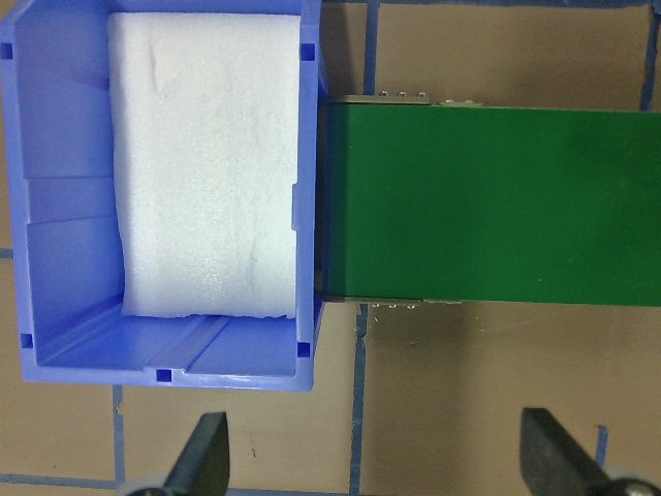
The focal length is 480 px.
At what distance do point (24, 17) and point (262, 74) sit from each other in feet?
0.545

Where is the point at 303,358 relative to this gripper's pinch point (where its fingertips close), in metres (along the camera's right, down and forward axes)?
(-0.033, 0.016, 0.161)

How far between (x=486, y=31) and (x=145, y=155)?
1.018ft

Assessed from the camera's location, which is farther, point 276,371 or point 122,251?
point 122,251

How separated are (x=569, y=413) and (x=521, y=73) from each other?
321mm

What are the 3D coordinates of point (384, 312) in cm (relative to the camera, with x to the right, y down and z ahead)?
(4.7, 6.1, 44.8)

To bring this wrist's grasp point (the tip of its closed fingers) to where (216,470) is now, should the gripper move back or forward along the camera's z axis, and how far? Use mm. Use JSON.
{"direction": "back", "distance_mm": 29}

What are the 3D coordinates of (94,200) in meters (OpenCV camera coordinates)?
(-0.195, -0.037, 0.387)

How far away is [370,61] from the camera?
415 mm

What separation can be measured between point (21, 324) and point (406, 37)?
37.1 centimetres

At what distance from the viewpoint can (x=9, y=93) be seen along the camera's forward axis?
304 mm

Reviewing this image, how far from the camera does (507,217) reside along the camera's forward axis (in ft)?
1.194

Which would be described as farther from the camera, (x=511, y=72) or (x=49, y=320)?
(x=511, y=72)

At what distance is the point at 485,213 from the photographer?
14.32 inches

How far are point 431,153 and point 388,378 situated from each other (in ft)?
0.725

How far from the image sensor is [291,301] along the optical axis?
42.0 centimetres

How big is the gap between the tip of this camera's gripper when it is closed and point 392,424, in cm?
32.8

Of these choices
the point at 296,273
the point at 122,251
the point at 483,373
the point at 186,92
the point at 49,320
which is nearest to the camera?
the point at 296,273

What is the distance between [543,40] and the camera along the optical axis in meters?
0.409

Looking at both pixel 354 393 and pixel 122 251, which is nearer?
pixel 122 251

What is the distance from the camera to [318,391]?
46.2 cm

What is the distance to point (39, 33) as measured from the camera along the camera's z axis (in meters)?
0.321

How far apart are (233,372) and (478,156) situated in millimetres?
236

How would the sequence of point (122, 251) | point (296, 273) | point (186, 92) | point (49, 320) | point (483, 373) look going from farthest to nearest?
point (483, 373), point (122, 251), point (186, 92), point (49, 320), point (296, 273)

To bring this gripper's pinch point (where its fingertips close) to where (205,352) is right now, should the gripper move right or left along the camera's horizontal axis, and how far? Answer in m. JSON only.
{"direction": "left", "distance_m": 0.109}

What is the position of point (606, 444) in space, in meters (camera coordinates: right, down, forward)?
(0.265, 0.193, 0.463)

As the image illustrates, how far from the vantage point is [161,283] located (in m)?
0.418
